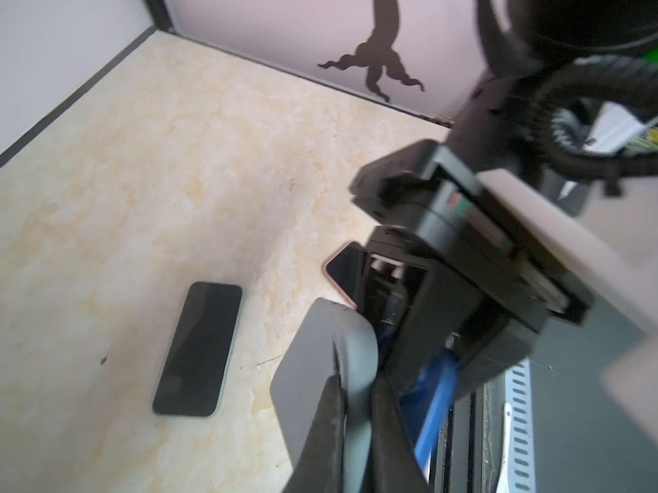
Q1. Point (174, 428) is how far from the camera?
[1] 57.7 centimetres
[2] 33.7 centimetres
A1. 2

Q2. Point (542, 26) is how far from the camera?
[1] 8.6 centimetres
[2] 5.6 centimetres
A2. 1

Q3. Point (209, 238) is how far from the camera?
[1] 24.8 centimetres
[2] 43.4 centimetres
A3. 2

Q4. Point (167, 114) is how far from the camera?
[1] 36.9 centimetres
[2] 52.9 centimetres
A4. 2

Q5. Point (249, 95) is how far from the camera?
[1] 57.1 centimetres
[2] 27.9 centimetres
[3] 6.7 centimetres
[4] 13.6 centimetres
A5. 1

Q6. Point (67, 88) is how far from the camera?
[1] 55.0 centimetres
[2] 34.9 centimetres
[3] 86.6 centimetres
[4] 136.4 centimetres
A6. 1

